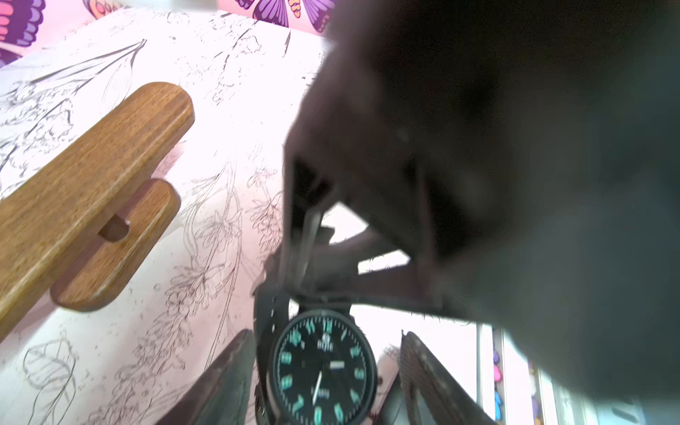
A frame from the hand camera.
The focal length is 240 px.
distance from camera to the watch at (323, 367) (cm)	9
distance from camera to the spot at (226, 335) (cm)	20
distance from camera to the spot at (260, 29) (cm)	47
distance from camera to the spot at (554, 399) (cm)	20
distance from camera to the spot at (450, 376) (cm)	7
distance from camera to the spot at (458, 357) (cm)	21
